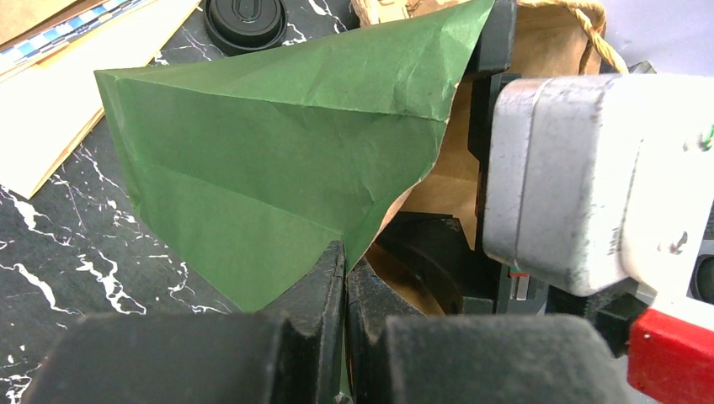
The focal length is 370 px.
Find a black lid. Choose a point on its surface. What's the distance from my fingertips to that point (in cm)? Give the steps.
Where the fingertips would meet: pixel (344, 248), depth ≈ 14.9 cm
Black lid: pixel (246, 23), depth ≈ 37.9 cm
Forward = object depth - fingertip depth = 37.9 - 14.9 = 23.0 cm
Right of the fingertips ≈ -10.7 cm
Down from the fingertips ≈ -20.9 cm
Distance = √(forward² + right² + down²) = √(23.0² + (-10.7)² + (-20.9)²) = 32.9 cm
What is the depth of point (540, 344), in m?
0.03
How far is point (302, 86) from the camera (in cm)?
13.5
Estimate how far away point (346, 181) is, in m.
0.13
